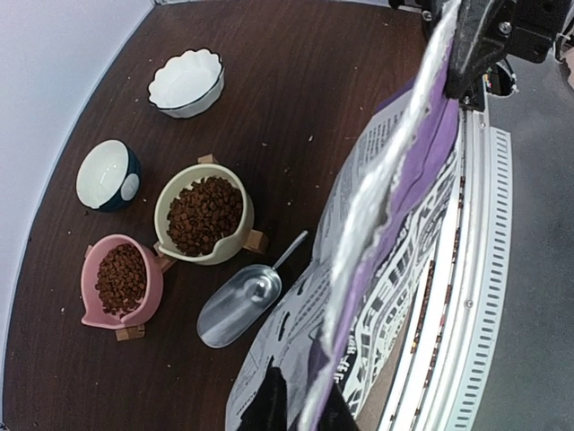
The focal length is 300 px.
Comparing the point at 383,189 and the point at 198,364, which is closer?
the point at 383,189

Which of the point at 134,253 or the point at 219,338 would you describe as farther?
the point at 134,253

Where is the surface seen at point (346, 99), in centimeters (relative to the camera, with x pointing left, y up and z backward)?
(-8.0, 19.5, -43.8)

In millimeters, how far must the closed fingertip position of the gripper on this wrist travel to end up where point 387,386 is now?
295

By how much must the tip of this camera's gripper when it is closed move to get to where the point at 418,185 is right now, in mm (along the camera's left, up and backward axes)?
(-47, 68, -18)

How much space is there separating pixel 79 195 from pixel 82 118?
26.1 centimetres

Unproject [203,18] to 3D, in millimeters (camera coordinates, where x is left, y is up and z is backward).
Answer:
(207, 464, -549)

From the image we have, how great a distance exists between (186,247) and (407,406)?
0.346 meters

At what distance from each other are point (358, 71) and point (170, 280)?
1.437ft

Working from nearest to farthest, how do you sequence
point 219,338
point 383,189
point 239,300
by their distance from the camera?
point 383,189 < point 219,338 < point 239,300

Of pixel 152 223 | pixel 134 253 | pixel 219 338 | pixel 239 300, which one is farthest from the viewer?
pixel 152 223

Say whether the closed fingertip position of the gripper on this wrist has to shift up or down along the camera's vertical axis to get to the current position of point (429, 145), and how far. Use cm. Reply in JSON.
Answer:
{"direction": "up", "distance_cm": 8.3}

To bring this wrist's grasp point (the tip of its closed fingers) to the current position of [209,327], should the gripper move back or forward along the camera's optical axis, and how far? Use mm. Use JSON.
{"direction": "forward", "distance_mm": 217}

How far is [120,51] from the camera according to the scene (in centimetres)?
56.4

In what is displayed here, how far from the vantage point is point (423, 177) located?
0.113m

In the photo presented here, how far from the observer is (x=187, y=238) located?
367 millimetres

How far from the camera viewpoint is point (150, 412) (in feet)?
1.129

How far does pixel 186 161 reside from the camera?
17.40 inches

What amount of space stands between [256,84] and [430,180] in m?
0.423

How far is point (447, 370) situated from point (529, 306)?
0.487 ft

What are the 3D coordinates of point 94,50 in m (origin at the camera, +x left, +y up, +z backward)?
(0.466, 0.404, -0.515)

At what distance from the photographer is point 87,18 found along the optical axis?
0.457m

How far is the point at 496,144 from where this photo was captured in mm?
387

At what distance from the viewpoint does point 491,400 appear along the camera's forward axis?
294 millimetres

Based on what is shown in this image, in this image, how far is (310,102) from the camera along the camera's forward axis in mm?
443

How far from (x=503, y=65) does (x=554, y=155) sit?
0.645 feet

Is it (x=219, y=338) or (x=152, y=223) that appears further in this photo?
(x=152, y=223)
